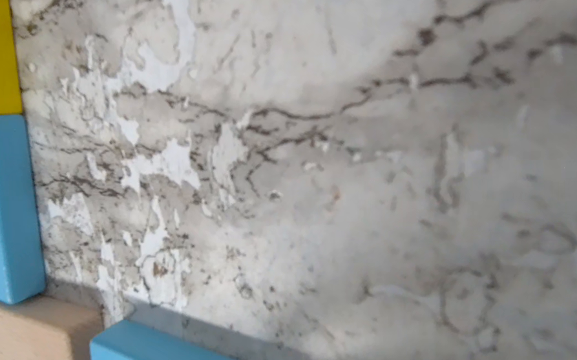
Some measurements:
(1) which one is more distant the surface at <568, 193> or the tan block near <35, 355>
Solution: The tan block near <35, 355>
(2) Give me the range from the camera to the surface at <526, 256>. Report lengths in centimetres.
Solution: Roughly 8.1 centimetres
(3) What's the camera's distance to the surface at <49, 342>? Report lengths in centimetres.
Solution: Roughly 12.1 centimetres
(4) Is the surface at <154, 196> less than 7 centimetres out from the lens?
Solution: No
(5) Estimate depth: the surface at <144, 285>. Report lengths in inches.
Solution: Roughly 4.7 inches
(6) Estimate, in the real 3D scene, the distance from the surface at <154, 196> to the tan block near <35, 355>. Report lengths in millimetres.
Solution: Roughly 68 millimetres
